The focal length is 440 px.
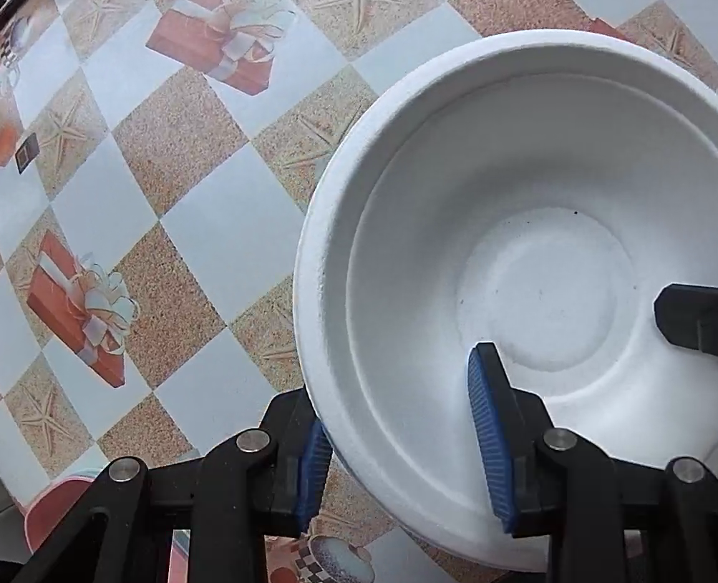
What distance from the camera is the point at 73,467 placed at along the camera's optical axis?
221 millimetres

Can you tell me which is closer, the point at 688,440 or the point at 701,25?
the point at 688,440

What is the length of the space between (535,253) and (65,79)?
0.287 metres

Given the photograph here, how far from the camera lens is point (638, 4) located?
177 millimetres

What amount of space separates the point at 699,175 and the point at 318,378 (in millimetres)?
113

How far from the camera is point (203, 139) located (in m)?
0.204

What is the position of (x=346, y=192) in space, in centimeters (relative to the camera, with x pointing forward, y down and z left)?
(9.5, -2.2, 0.3)

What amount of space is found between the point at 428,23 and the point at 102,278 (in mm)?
219

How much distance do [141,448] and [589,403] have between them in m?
0.221

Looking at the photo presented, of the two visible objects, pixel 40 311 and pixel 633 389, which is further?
pixel 40 311

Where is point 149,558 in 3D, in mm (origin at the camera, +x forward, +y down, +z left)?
(59, 46, 37)

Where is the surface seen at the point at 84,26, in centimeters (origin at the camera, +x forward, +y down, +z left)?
(21.2, -16.5, 18.9)

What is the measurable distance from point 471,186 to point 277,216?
11.1 centimetres

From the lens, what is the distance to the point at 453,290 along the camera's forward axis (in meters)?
0.124

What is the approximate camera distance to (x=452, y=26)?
0.622 ft

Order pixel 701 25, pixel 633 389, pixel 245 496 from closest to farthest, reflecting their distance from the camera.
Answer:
pixel 245 496, pixel 633 389, pixel 701 25

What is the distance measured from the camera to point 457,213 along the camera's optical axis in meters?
0.118

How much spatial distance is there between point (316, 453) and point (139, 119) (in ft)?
0.684

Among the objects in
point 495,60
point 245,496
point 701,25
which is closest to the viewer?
point 245,496

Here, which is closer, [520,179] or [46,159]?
[520,179]

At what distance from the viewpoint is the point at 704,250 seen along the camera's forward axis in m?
0.100

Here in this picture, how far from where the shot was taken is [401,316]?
117mm

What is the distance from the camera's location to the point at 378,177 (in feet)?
0.331
